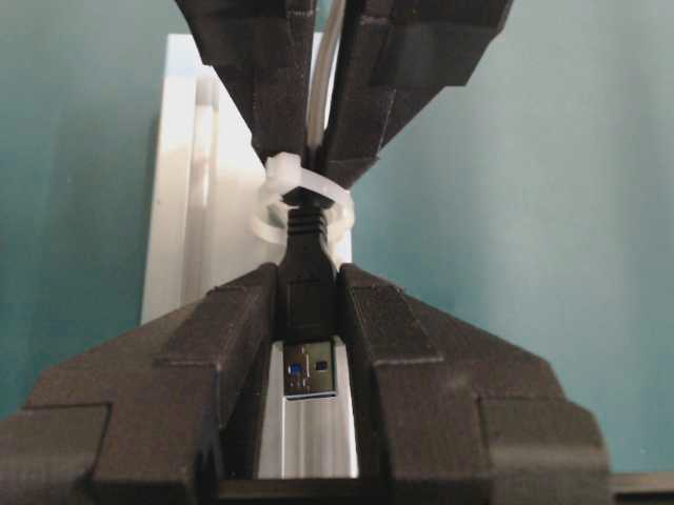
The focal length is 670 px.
For point (204, 105) versus point (303, 193), the deeper object is point (204, 105).
From the viewpoint of this photo, point (48, 320) is 20.9 centimeters away.
Measured from the camera, point (255, 240) is 20.2 centimeters away.
In this image, the depth of point (631, 300) is roughly 21.0 centimeters.
